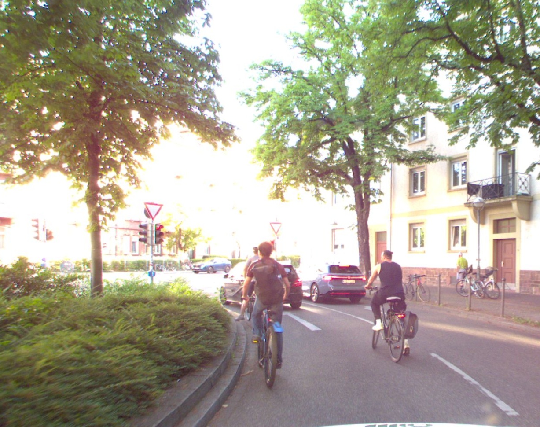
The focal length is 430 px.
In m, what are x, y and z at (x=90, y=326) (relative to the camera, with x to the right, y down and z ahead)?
(-2.11, 1.43, 6.06)

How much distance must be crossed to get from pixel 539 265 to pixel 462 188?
5.85 m

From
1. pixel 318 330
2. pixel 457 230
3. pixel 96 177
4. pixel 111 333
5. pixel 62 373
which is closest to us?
pixel 62 373

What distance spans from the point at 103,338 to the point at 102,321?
1.48 meters

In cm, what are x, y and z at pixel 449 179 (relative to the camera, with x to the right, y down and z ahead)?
(903, -182, 2039)

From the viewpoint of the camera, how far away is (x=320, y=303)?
1487cm

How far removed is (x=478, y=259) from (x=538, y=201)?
3540 millimetres

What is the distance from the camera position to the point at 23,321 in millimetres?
6651

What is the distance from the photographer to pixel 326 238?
29.0m

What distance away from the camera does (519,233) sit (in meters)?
15.8

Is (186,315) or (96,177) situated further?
(96,177)

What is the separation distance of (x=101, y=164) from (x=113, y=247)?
4219 cm

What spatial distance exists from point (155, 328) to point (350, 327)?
4.81m

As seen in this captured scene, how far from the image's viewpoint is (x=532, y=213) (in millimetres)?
15229

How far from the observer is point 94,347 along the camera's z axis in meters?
4.49

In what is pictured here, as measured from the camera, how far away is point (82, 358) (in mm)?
4187

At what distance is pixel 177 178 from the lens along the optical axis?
59.7 m

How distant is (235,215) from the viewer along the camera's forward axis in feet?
227

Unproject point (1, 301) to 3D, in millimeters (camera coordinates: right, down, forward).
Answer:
(-4052, 1451, 8174)

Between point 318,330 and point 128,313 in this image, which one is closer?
point 128,313

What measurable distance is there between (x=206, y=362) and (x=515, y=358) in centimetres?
456

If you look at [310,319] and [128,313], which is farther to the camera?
[310,319]

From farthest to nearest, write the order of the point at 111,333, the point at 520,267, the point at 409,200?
the point at 409,200, the point at 520,267, the point at 111,333
